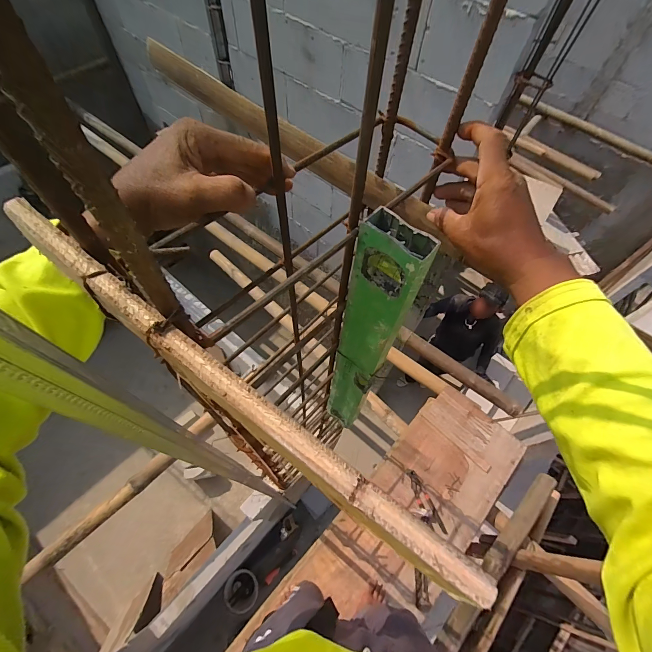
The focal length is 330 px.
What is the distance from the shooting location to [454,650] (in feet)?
3.506

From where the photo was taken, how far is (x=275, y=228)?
2527 mm

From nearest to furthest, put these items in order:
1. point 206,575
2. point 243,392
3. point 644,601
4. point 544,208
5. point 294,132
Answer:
point 243,392
point 644,601
point 294,132
point 206,575
point 544,208

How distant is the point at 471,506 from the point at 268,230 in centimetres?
214.6

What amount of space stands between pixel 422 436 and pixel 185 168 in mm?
1354

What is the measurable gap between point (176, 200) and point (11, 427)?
19.0 centimetres

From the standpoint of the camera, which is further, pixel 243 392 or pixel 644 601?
pixel 644 601

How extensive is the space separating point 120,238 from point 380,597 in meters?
1.374

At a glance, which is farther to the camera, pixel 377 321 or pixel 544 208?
pixel 544 208

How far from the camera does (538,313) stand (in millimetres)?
272

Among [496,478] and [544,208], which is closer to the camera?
[496,478]

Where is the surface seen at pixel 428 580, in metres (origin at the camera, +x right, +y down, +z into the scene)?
(0.348, 0.868, 1.122)

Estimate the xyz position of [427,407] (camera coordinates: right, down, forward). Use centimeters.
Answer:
(43.5, 35.2, 143.0)

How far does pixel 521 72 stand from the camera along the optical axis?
97.9 centimetres

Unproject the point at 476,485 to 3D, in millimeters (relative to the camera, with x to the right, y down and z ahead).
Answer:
(581, 620, 1280)

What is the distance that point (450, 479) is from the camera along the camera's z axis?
1293 mm

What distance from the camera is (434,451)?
1.341m

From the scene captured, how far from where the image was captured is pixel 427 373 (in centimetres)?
154.4

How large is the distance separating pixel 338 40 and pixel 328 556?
1.831 metres

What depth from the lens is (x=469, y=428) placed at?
4.557ft

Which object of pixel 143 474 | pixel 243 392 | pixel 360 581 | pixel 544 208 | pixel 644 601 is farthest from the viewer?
pixel 544 208

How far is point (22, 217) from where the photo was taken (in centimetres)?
19.3

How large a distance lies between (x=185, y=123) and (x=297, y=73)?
149.0 cm
